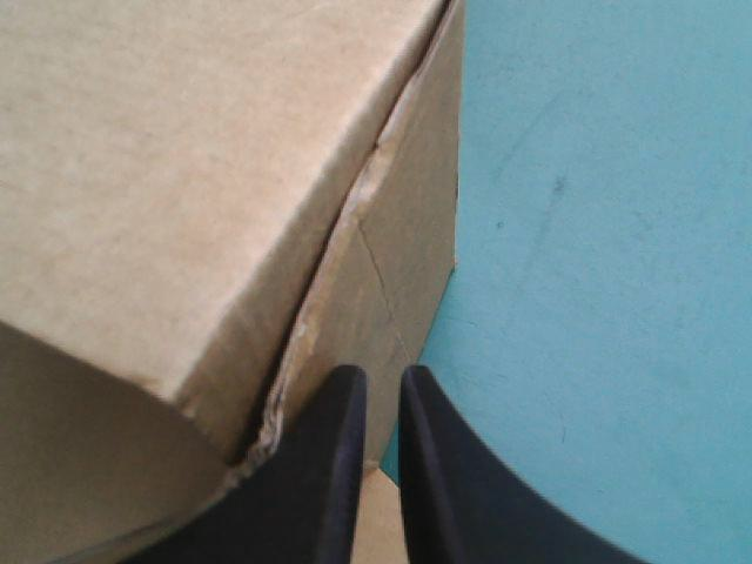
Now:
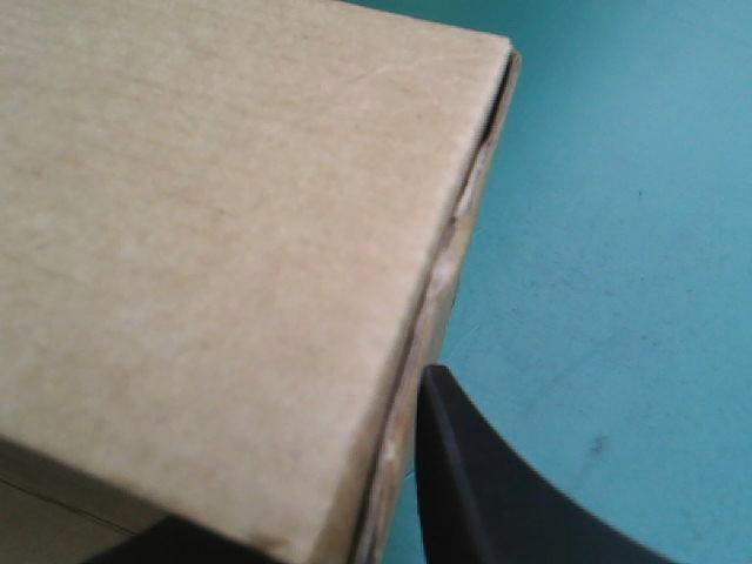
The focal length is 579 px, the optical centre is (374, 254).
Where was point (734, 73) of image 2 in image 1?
out of view
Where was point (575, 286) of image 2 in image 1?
[514, 68]
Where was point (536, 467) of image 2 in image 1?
[514, 215]
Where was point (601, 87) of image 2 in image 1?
out of view
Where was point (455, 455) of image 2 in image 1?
on the gripper
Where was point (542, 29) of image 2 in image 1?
out of view
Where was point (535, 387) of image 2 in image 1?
[500, 157]
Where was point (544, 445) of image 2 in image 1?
[517, 198]
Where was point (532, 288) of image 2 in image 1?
[480, 80]
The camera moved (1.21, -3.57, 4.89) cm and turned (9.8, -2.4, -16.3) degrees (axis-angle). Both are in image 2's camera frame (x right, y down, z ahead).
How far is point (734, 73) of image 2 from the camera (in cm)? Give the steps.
In image 1: out of view, so can't triangulate
Estimated depth: about 36.3 cm
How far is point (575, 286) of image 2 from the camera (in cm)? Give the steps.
In image 1: (514, 68)
Lens distortion: small
With the camera's turn undone = (514, 68) rotated by (-9.8, 2.4, 16.3) degrees = (567, 218)
Shift in y = 218 - 286 = -68 px
Pixels from centre = 218 - 254 = -36 px
Depth = (focal length * move down - pixels from centre * move ahead) / shift = (579 * (-3.57) - (-36) * 4.89) / (-68) = (-2067.03 - (-176.04)) / (-68) = -1890.99 / (-68) = 27.8 cm
